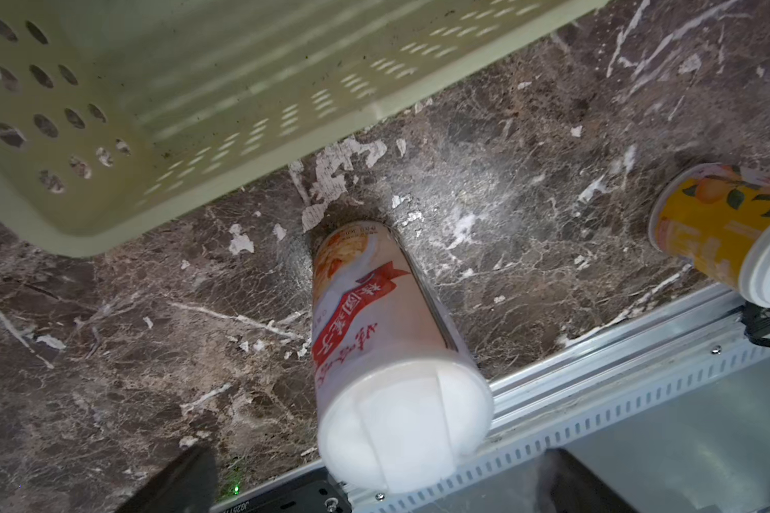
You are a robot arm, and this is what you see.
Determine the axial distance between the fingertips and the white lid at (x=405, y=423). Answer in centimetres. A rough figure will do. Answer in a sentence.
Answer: To be level with the white lid at (x=405, y=423), the gripper must still advance 2 cm.
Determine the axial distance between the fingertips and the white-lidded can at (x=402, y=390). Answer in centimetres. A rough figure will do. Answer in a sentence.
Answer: To be level with the white-lidded can at (x=402, y=390), the gripper must still advance 2 cm.
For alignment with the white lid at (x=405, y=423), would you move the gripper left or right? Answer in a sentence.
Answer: To reach the white lid at (x=405, y=423), the hand has to go right.
